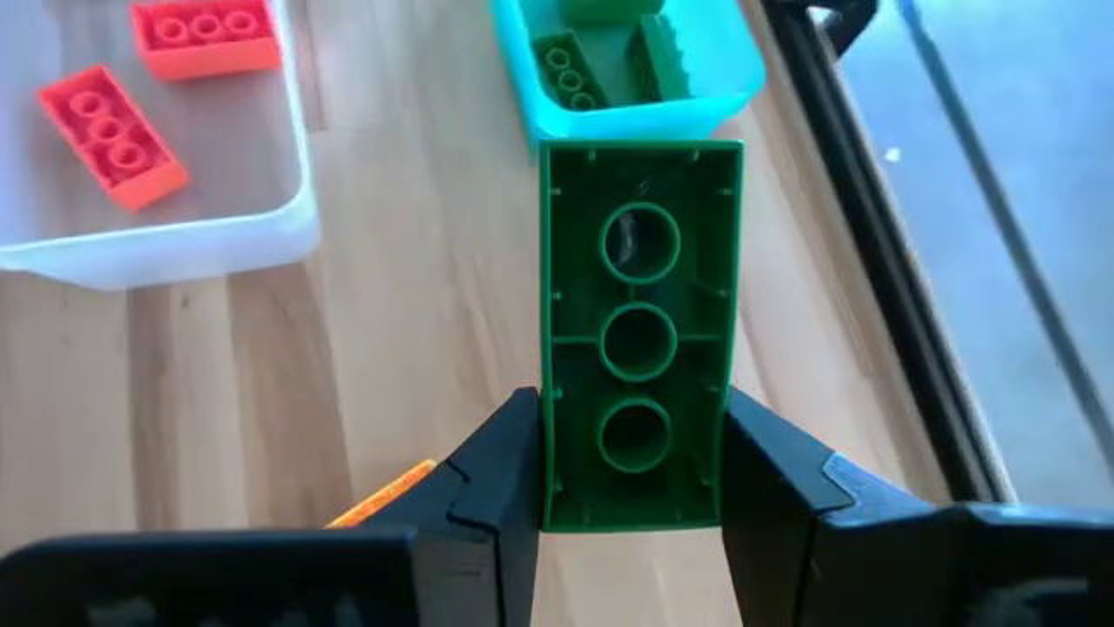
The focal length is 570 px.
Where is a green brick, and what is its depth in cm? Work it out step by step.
Position in the image: (658, 75)
Opposite edges: (630, 67), (679, 53)
Apparent size = √((679 - 630)² + (67 - 53)²) = 51 px
Physical size ≈ 3.1 cm
Depth = focal length · physical size / apparent size = 570 · 3.1 / 51 = 34.6 cm
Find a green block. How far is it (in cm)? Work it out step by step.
Position in the image: (639, 197)
Opposite edges: (641, 141), (641, 528)
Apparent size = 528 - 141 = 387 px
Physical size ≈ 6.2 cm
Depth = focal length · physical size / apparent size = 570 · 6.2 / 387 = 9.1 cm
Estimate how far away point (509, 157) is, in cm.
32.9
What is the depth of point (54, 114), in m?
0.260
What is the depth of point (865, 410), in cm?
33.0
